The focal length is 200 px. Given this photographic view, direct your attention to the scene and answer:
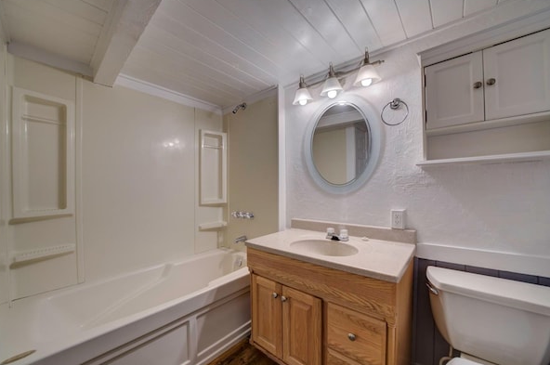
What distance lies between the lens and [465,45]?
103 centimetres

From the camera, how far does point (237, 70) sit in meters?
1.71

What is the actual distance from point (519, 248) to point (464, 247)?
212 mm

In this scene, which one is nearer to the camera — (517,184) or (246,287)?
(517,184)

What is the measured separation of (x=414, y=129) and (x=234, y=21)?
127 cm

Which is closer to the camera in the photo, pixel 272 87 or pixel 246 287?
pixel 246 287

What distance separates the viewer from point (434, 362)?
46.3 inches

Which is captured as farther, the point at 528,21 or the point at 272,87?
the point at 272,87

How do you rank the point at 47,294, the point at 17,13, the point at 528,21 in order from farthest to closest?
the point at 47,294
the point at 17,13
the point at 528,21

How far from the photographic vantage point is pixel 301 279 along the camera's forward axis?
3.81 feet

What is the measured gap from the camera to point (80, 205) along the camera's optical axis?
1664 mm

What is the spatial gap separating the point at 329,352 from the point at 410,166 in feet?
3.88

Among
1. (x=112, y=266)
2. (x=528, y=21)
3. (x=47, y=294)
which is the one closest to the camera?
(x=528, y=21)

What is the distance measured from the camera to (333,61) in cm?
156

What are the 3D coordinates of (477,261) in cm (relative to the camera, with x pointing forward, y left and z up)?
(107, -111, -43)

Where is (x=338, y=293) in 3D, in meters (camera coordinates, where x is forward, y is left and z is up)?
(1.02, -0.33, -0.57)

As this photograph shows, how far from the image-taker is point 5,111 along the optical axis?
1.31 metres

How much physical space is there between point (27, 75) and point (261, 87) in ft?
5.45

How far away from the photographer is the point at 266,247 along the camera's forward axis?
4.34 feet

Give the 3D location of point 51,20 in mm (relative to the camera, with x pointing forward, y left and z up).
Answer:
(1236, 1267, 921)

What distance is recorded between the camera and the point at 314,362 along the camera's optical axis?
1109 mm

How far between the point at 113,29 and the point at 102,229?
4.83 ft

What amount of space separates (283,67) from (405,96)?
0.93 meters
